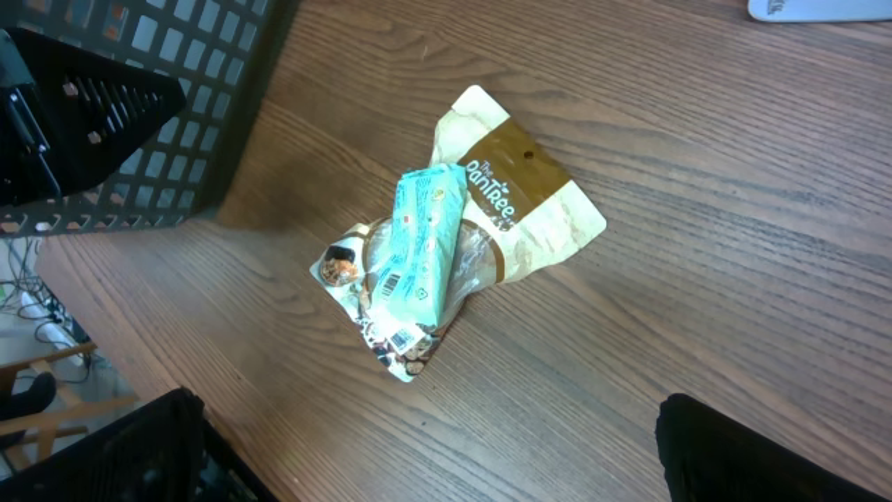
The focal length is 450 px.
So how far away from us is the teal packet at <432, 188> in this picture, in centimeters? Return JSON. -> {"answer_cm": 34.1}
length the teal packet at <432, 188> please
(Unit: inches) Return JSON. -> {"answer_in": 4.9}
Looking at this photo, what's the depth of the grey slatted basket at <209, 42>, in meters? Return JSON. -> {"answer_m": 0.416}
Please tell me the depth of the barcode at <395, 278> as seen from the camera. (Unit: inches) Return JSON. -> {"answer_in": 14.5}
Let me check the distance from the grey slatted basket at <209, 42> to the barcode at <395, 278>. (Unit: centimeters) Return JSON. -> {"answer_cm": 28.3}
